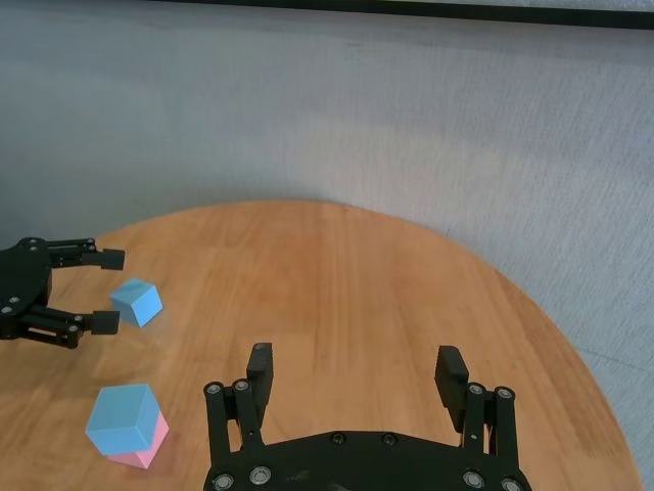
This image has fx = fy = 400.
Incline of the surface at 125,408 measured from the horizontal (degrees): 1°
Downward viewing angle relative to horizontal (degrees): 36°
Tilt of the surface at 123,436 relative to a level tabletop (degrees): 88°
